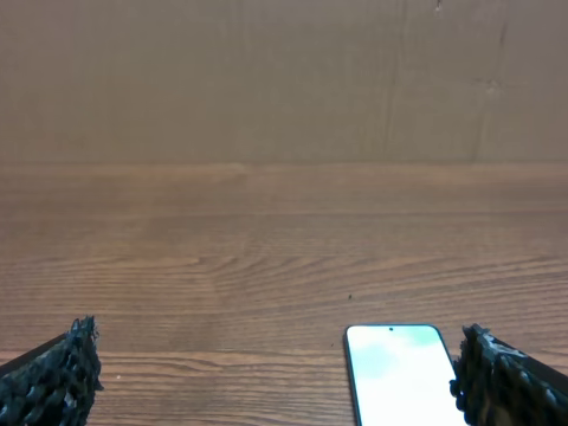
Taking depth into account, pixel (367, 52) and pixel (244, 117) are 204 mm apart.
The estimated depth of pixel (411, 286) from the camera is 364 mm.
Taking depth into account, pixel (249, 97) and pixel (45, 102) are 312 mm apart.
Between pixel (326, 297) and pixel (45, 102), the object deeper in the scene is pixel (45, 102).
